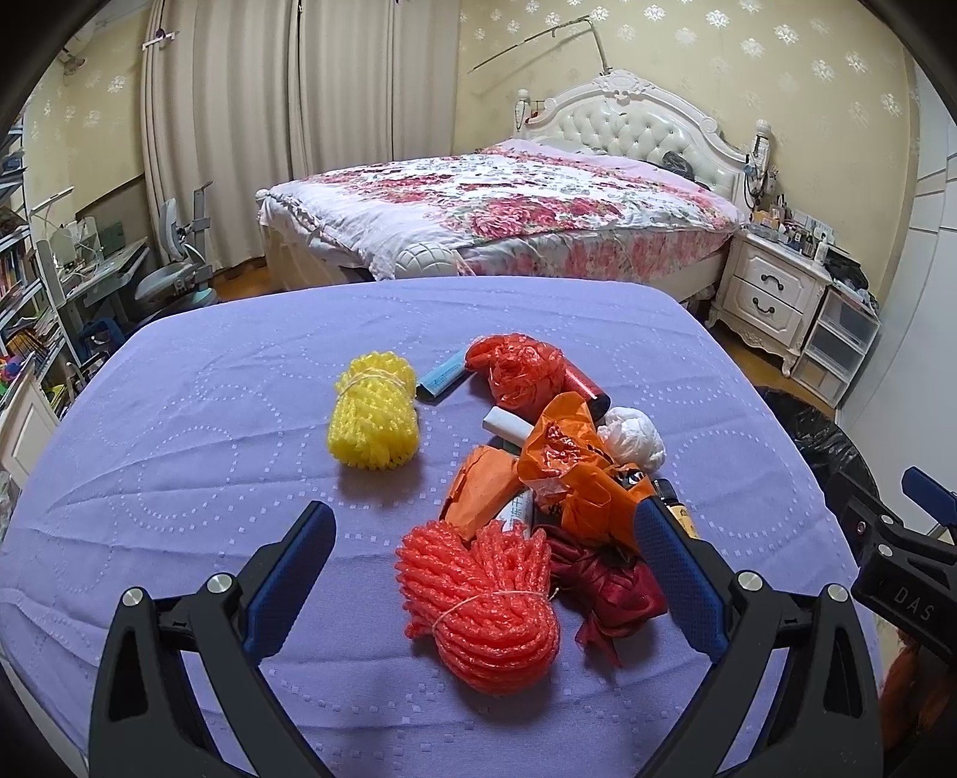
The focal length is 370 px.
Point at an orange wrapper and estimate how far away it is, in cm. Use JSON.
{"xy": [486, 482], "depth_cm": 17.9}
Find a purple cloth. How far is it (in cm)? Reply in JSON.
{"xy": [191, 455], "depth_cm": 20.1}
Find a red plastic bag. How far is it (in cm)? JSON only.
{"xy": [526, 368], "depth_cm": 21.8}
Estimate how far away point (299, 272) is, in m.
1.27
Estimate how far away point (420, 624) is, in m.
0.12
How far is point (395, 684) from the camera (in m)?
0.12
